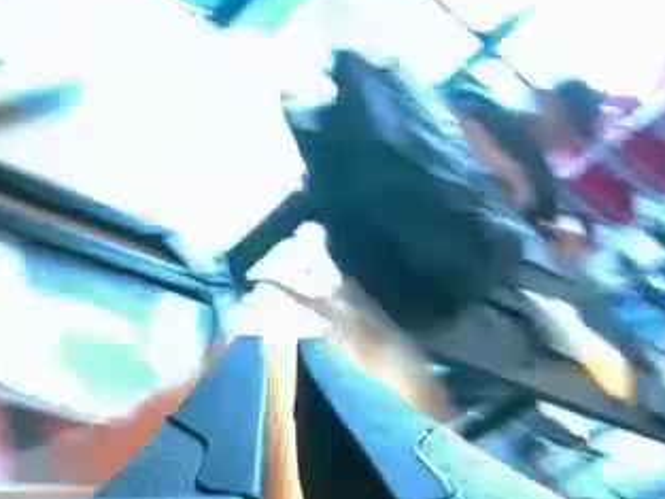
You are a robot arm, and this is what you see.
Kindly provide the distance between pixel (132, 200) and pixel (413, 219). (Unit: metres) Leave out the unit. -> 0.611
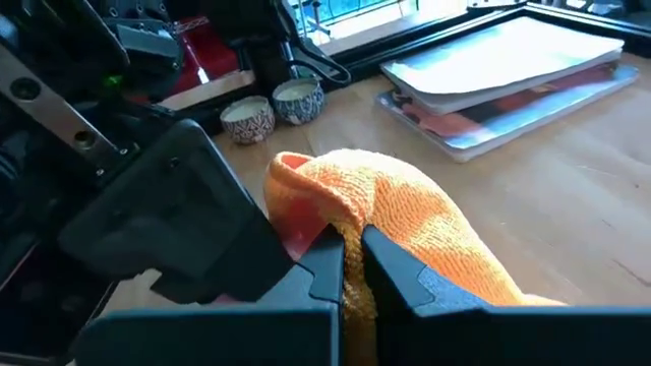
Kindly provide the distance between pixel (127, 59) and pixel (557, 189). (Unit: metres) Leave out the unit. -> 0.286
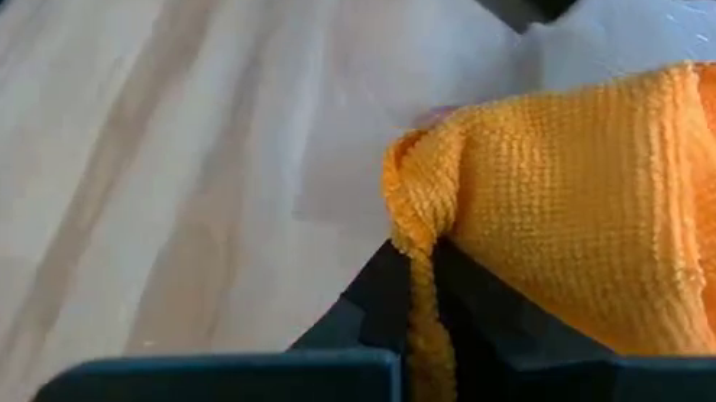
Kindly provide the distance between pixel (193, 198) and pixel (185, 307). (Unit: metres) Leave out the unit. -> 0.040
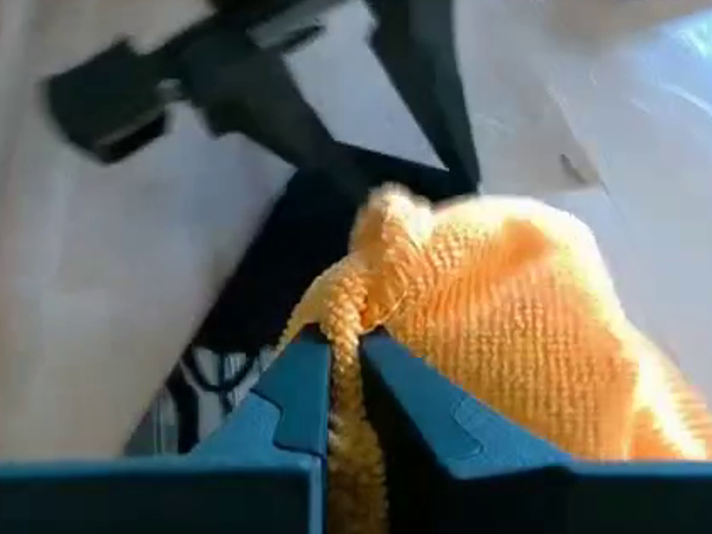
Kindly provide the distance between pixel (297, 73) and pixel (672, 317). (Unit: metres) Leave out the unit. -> 0.192
